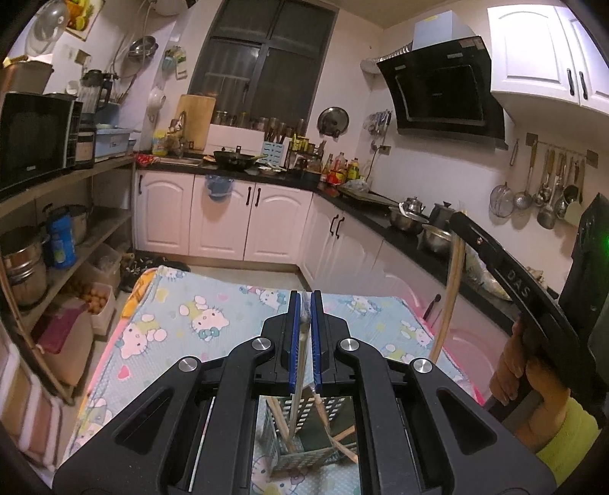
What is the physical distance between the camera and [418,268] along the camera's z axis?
73.3cm

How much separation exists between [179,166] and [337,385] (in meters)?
1.533

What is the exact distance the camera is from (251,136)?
1830mm

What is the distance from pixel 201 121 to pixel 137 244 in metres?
1.092

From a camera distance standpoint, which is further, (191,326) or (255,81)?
(255,81)

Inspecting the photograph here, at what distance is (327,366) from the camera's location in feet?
0.233

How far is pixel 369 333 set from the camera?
1.762 feet

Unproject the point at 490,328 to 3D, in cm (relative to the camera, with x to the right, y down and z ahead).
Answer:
(49.1, 22.6, 44.1)

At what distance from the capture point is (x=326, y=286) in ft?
4.475

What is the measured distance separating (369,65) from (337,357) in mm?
2468

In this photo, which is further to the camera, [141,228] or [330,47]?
[330,47]

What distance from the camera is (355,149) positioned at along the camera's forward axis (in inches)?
82.15

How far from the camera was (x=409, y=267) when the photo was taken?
0.773 meters

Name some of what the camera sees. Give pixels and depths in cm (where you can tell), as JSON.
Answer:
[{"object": "microwave", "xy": [34, 141]}, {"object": "yellow-green sleeve", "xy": [563, 434]}, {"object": "cartoon-cat tablecloth", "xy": [198, 324], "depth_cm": 43.2}, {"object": "perforated metal utensil holder", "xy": [276, 438]}, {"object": "thin pale stick", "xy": [299, 381]}]

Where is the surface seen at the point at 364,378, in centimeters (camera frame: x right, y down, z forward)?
(1.8, 4.1, 6.1)

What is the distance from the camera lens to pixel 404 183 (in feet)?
5.023

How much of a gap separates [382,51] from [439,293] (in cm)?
238.7

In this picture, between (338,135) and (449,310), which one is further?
(338,135)
